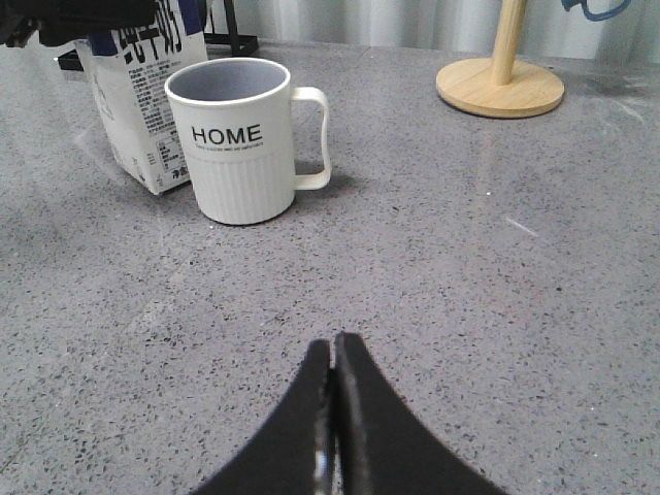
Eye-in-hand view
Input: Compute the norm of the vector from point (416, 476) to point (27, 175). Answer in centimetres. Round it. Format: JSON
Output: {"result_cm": 48}
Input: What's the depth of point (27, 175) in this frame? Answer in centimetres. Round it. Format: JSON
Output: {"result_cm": 44}
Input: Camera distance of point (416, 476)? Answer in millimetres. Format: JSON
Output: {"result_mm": 64}
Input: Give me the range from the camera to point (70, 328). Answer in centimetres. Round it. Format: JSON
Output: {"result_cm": 29}
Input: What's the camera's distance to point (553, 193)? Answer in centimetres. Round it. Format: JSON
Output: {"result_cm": 38}
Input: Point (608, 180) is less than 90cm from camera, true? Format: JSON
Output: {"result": true}
